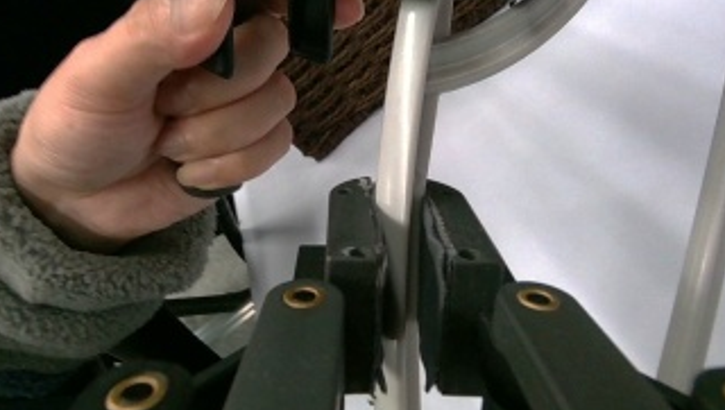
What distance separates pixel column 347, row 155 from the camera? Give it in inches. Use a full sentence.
Pixel column 347, row 155 sits 12.9 in from the camera.
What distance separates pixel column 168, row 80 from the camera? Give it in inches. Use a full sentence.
Pixel column 168, row 80 sits 6.1 in from the camera.
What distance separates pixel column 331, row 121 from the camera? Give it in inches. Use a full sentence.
Pixel column 331, row 121 sits 12.9 in from the camera.
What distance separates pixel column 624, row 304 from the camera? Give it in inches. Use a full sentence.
Pixel column 624, row 304 sits 6.7 in from the camera.
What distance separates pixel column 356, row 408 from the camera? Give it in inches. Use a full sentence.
Pixel column 356, row 408 sits 8.4 in from the camera.
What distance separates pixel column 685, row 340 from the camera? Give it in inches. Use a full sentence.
Pixel column 685, row 340 sits 5.9 in from the camera.
